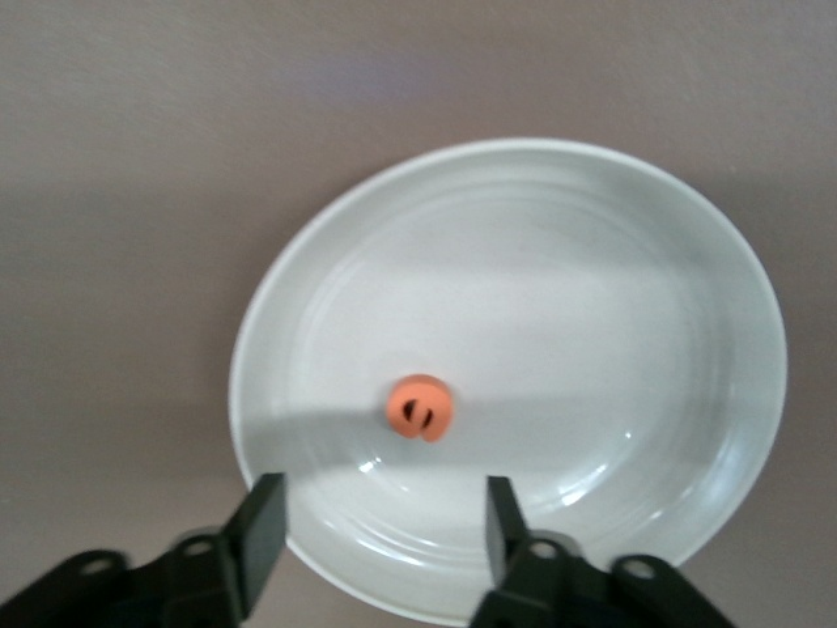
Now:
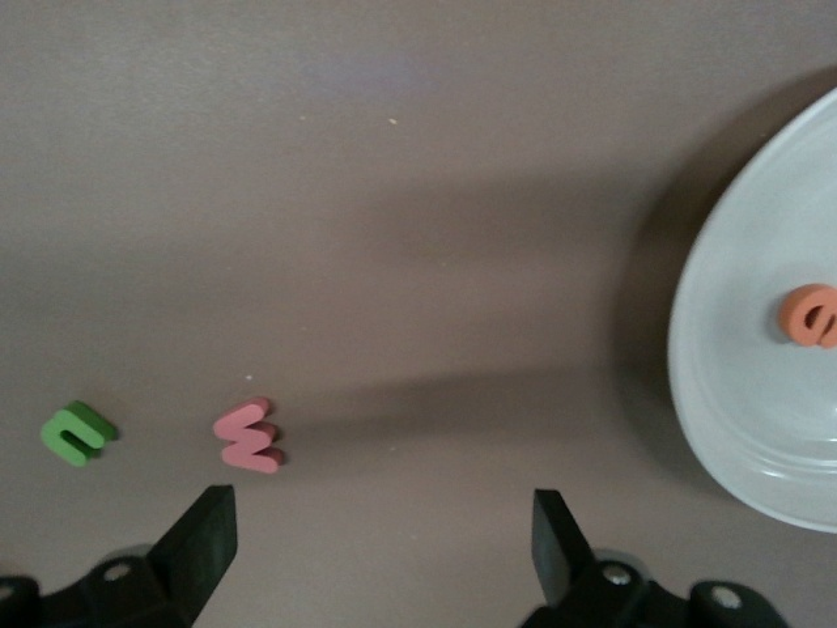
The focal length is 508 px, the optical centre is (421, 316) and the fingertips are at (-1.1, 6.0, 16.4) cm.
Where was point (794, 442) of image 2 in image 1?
[417, 524]
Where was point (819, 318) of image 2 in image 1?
[416, 412]
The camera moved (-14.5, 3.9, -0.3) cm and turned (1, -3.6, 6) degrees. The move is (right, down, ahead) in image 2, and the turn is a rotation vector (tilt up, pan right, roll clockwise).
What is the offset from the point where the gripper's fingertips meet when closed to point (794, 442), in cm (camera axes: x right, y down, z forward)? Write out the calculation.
Match in image 1: (417, 524)
Lens distortion: small
With the camera's turn undone = (417, 524) rotated by (-1, 3.6, -6) degrees = (471, 533)
Parallax in x = 471 − 794 = -323 px
Pixels from centre = 471 − 421 = 50 px
Depth = (focal length × move right − pixels from centre × move ahead) / parallax = (508 × (-14.5) − 50 × (-0.3)) / (-323) = (-7366 − (-15)) / (-323) = -7351 / (-323) = 22.8 cm
Right of the camera ≈ 17.0 cm
Down from the camera ≈ 5.8 cm
Offset = (right, down, depth) − fingertips = (17.0, 5.8, 22.8) − (-1.1, 6.0, 16.4) = (18.1, -0.2, 6.4) cm
Between the fingers? no
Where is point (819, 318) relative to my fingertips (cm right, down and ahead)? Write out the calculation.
Match in image 1: (416, 412)
Lens distortion: small
With the camera's turn undone = (416, 412) rotated by (-1, 3.6, -6) degrees = (459, 420)
Parallax in x = 459 − 819 = -360 px
Pixels from centre = 459 − 421 = 38 px
Depth = (focal length × move right − pixels from centre × move ahead) / parallax = (508 × (-14.5) − 38 × (-0.3)) / (-360) = (-7366 − (-11.4)) / (-360) = -7354.6 / (-360) = 20.4 cm
Right of the camera ≈ 16.2 cm
Down from the camera ≈ 0.1 cm
Offset = (right, down, depth) − fingertips = (16.2, 0.1, 20.4) − (-1.1, 6.0, 16.4) = (17.3, -5.9, 4.0) cm
Between the fingers? no
